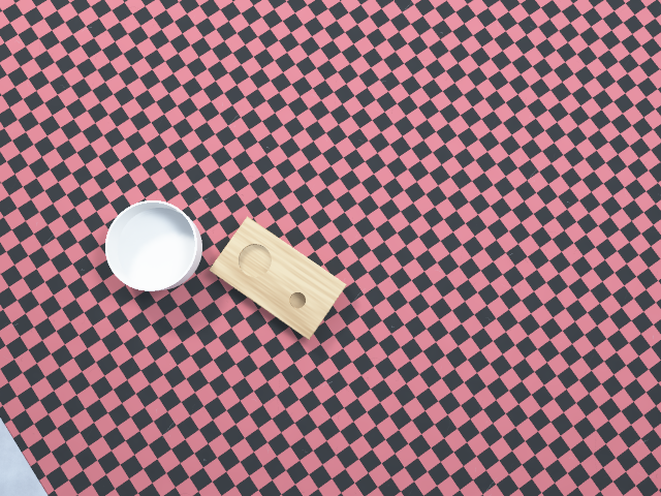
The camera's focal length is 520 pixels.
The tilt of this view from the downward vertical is 7 deg.
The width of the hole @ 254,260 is 1.1 inches.
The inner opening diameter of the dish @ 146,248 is 2.7 inches.
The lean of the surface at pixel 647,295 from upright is 90 deg.
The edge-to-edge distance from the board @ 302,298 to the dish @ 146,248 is 0.4 inches.
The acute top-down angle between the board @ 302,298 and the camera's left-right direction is 35 deg.
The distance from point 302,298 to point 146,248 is 5.4 inches.
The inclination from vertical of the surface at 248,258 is 90 deg.
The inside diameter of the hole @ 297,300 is 0.5 inches.
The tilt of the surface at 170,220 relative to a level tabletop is 0 deg.
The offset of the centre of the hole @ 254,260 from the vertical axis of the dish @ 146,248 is 3.2 inches.
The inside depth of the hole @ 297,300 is 0.3 inches.
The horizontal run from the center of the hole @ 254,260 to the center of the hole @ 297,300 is 1.9 inches.
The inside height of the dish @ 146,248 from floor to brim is 0.7 inches.
